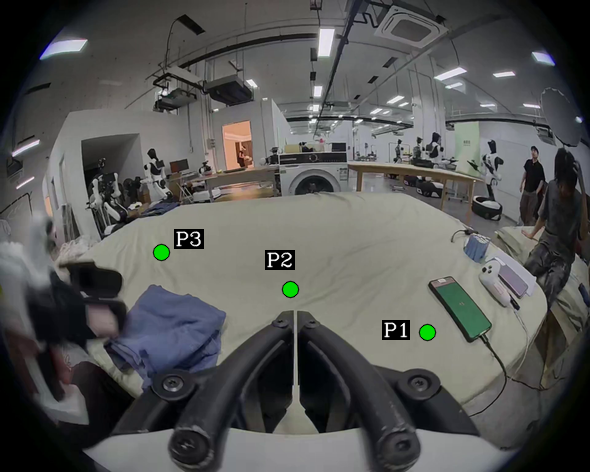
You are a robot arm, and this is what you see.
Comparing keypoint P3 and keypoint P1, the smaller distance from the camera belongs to keypoint P1.
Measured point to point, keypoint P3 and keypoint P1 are 29.3 inches apart.
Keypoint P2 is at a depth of 13.1 inches.
